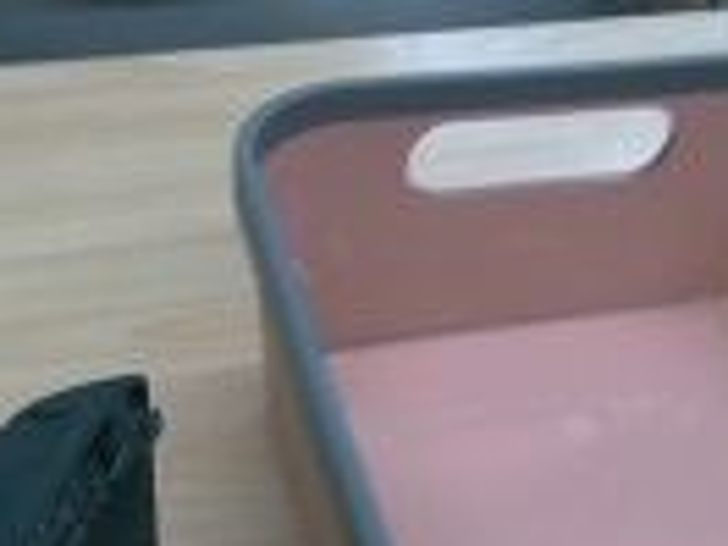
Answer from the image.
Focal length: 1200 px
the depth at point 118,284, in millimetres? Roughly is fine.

395 mm

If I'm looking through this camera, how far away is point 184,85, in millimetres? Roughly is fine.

507 mm

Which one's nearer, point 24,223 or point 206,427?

point 206,427

